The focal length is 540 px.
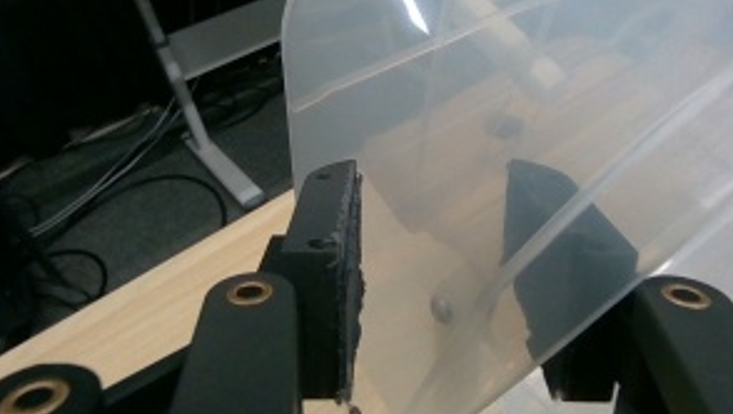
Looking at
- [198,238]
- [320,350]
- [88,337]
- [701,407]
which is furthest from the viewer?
[198,238]

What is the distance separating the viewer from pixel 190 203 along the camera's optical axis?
1.601 metres

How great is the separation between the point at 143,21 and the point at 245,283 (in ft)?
5.027

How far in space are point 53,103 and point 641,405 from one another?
2105 millimetres

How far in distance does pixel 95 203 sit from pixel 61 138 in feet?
1.323

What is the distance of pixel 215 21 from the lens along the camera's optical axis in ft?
5.242

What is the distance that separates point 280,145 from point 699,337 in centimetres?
173.8

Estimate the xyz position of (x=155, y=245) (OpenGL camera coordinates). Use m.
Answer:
(-0.570, -0.103, -1.497)

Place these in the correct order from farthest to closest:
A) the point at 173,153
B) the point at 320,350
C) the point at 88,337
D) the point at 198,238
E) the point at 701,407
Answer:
the point at 173,153 → the point at 198,238 → the point at 88,337 → the point at 320,350 → the point at 701,407

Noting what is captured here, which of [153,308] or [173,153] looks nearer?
[153,308]

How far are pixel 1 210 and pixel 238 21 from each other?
0.836 meters

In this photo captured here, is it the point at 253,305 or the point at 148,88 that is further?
the point at 148,88

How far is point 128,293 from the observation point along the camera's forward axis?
45.4cm

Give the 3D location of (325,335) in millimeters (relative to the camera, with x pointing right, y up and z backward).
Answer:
(-6, -18, -78)

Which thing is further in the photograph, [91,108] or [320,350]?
[91,108]

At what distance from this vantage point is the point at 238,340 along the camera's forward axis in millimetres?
64

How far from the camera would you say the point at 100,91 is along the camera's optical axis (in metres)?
1.908

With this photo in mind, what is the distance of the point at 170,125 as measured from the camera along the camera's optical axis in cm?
186.5

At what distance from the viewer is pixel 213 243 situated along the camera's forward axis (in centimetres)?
48.0

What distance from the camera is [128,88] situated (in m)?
1.965

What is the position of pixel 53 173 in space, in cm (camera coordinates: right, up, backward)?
(-104.0, 11.4, -182.8)

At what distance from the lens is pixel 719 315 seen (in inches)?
2.65
